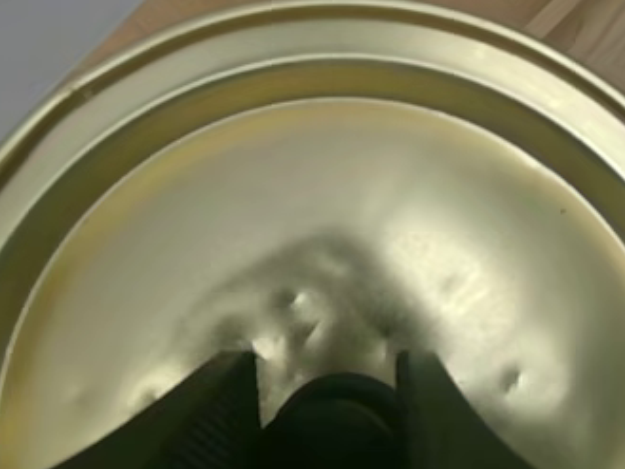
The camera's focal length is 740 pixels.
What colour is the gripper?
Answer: The gripper is black.
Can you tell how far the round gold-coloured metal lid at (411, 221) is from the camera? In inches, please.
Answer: 6 inches
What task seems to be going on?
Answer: Gripper positioned over a round object
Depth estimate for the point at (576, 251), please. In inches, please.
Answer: 5 inches
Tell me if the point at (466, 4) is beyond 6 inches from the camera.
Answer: yes
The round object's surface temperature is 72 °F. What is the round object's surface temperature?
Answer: The round object's surface temperature is 72 °F.
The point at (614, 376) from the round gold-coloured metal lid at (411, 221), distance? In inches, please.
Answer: 2 inches
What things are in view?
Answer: Round dented metal object, black gripper, wooden surface, grey surface
